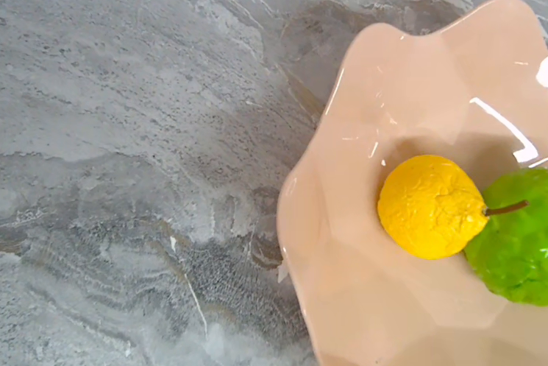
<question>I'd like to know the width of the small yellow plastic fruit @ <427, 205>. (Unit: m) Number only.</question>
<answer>0.051</answer>
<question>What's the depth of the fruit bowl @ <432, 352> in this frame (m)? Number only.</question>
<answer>0.274</answer>
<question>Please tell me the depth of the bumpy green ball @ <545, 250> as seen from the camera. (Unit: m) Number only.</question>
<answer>0.244</answer>
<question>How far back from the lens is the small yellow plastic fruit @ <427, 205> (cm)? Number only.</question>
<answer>24.8</answer>
